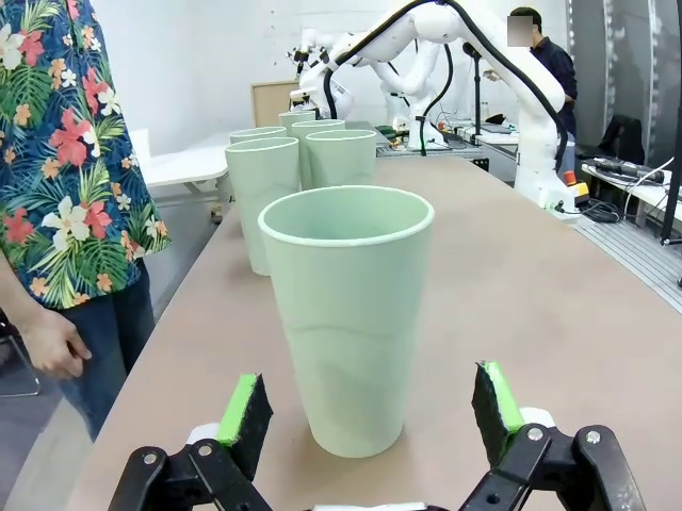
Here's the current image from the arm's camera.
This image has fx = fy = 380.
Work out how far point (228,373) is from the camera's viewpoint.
~32.2 centimeters

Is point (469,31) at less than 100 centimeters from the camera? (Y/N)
Y

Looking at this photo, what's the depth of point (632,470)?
~19.4 centimeters

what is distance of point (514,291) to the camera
~41.9 centimeters

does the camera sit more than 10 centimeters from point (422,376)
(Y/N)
Y

